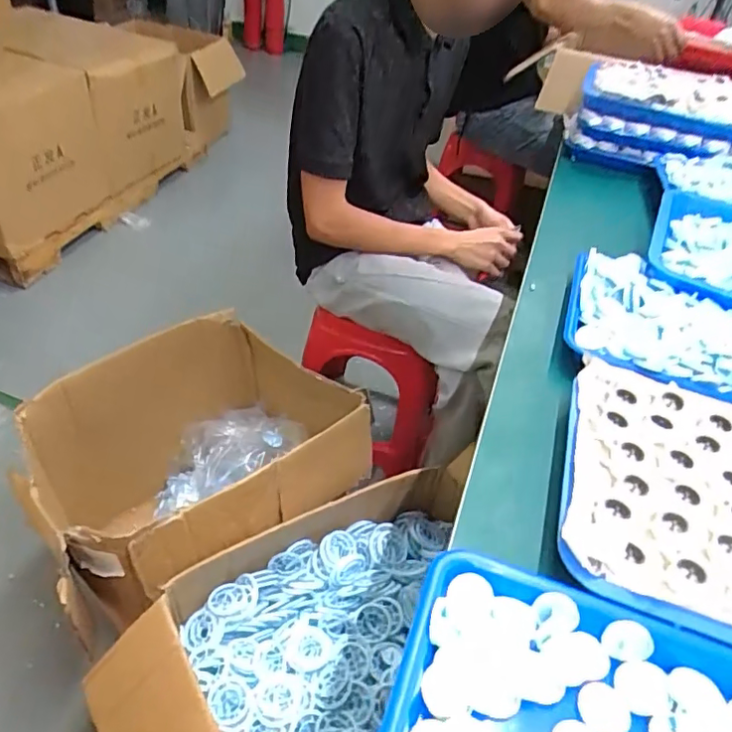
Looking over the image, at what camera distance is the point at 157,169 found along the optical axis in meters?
2.469

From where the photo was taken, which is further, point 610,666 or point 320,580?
point 320,580

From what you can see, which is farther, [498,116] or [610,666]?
[498,116]

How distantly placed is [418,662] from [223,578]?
513 mm

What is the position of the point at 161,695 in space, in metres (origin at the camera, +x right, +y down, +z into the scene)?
(-0.257, 0.414, 0.666)

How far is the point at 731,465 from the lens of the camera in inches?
19.75

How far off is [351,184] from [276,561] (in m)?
0.638

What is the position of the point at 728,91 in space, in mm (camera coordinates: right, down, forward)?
(655, -495, 1075)

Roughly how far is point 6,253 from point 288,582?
1.443 metres

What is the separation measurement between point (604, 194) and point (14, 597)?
136.7cm

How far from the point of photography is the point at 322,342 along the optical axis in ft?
4.028

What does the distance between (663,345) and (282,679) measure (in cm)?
65.1

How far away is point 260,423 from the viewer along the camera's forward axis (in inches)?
48.35

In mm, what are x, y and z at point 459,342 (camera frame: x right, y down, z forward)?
(154, -38, 942)

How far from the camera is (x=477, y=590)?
394mm

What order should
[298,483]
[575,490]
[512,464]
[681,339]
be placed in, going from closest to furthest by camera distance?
[575,490] → [512,464] → [681,339] → [298,483]

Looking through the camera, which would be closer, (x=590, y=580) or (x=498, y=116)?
(x=590, y=580)

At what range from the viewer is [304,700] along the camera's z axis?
0.740 m

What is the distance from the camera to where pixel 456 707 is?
1.137ft

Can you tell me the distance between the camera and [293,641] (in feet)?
2.623

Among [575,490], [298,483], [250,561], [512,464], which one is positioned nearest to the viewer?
[575,490]

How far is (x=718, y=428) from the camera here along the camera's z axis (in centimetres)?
53.7

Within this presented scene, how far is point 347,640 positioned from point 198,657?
21.4 centimetres
